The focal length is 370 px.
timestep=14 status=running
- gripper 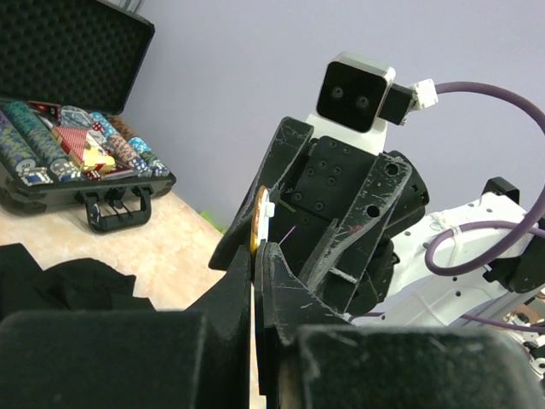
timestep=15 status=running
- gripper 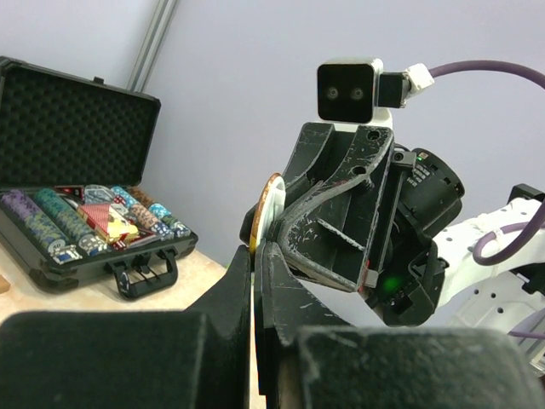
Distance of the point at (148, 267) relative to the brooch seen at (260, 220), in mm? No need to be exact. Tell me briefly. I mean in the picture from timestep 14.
Roughly 495 millimeters in a straight line.
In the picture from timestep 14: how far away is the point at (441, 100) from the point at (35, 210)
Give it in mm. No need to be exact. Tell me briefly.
Somewhere around 707 millimeters.
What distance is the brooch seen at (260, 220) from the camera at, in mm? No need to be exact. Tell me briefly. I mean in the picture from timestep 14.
Close to 148 millimeters.
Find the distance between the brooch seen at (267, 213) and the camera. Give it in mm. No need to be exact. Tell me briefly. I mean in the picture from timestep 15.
The camera is 156 millimeters from the brooch seen at (267, 213).
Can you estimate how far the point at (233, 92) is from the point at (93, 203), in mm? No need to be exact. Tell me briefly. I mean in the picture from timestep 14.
Roughly 375 millimeters.
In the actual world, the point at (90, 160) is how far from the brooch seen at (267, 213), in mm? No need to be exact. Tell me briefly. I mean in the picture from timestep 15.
The distance is about 683 millimeters.
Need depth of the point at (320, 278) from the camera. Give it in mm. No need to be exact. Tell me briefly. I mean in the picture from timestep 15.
Roughly 189 millimeters from the viewpoint.
